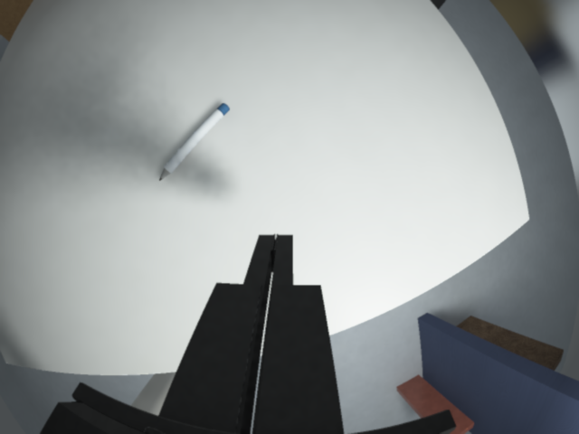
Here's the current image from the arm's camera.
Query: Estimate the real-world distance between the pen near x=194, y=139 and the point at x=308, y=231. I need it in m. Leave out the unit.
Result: 0.14
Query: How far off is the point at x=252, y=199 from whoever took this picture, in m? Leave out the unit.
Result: 0.21
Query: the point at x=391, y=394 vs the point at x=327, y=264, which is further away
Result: point at x=391, y=394
